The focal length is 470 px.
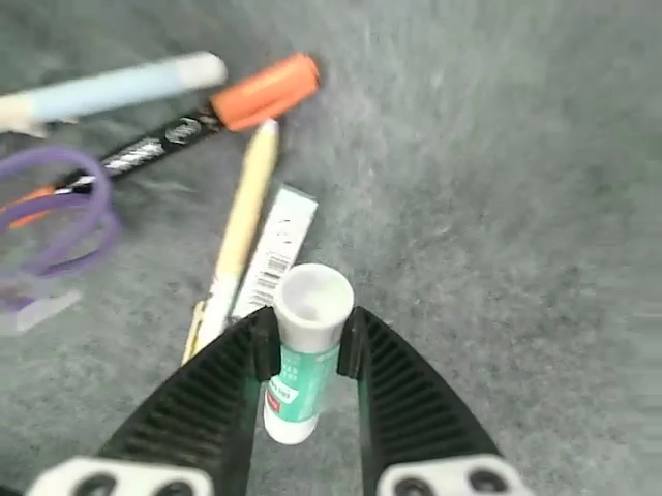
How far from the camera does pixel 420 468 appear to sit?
0.251ft

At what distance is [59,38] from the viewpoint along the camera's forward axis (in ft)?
0.580

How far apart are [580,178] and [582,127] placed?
22 millimetres

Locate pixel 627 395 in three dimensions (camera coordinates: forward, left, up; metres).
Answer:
(0.243, -0.148, -0.076)

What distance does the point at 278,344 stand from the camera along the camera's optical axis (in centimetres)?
12.4

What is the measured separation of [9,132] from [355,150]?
0.138m

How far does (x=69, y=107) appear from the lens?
17.6 cm

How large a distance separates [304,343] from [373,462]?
0.048 meters

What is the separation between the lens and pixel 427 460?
0.080 m

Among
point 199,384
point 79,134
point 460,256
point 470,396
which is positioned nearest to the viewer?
point 199,384

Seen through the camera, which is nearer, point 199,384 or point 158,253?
point 199,384

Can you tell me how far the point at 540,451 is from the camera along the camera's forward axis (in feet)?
0.814

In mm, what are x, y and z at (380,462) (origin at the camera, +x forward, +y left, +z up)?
(81, -7, -37)

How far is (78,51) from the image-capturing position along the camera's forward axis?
0.586ft

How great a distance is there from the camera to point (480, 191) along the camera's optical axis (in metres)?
0.206

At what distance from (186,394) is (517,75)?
17.4 cm

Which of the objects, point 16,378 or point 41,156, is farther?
point 16,378
